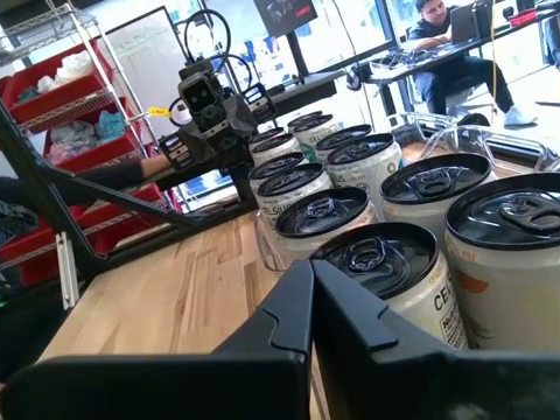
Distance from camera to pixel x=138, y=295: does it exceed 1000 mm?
no
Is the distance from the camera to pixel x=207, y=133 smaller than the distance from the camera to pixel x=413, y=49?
yes
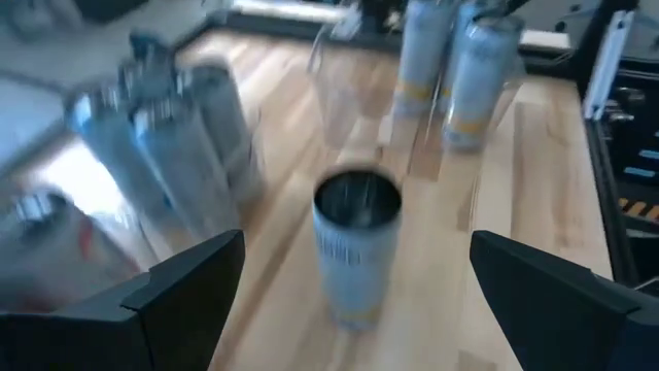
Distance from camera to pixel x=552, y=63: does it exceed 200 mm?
yes
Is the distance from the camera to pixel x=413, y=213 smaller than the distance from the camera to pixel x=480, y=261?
no
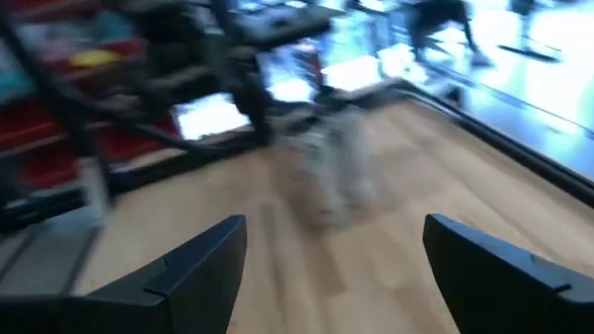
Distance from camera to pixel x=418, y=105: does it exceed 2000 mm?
no
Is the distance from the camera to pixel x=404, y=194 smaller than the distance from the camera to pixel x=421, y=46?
yes
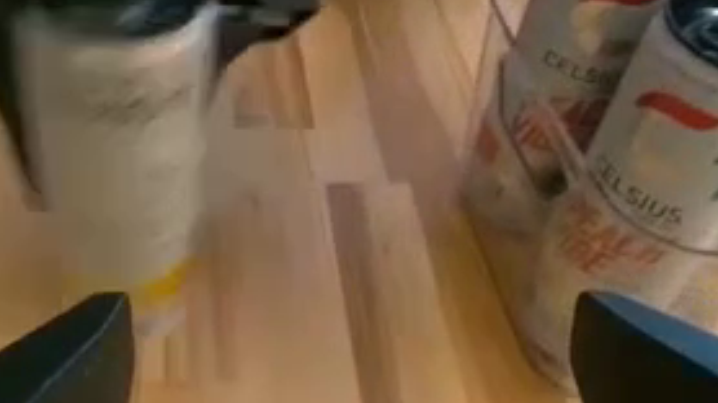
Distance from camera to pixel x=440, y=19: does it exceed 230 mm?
yes
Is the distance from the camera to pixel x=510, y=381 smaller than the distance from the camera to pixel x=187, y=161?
no
